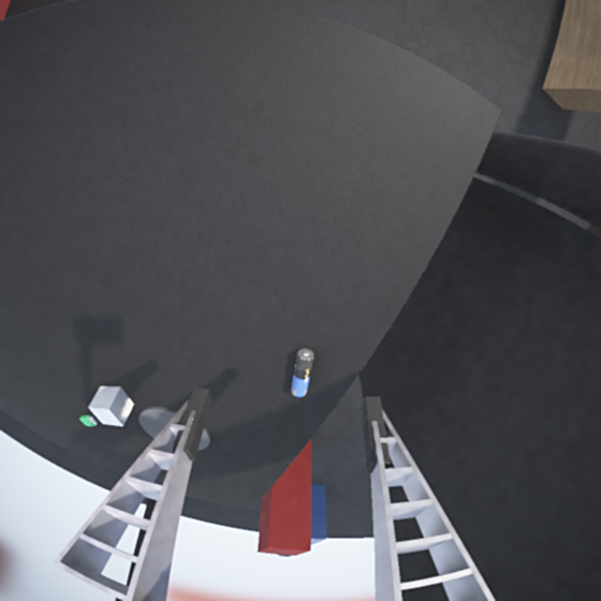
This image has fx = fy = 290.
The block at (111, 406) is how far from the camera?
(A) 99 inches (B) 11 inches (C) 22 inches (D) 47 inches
(B) 11 inches

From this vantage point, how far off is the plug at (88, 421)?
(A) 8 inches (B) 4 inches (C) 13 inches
(C) 13 inches

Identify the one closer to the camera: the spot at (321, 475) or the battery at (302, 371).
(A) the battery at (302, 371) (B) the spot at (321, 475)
(A) the battery at (302, 371)

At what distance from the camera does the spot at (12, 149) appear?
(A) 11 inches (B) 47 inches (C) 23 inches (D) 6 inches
(D) 6 inches

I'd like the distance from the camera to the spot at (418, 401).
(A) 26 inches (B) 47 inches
(A) 26 inches

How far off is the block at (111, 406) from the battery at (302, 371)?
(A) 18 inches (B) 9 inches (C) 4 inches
(B) 9 inches

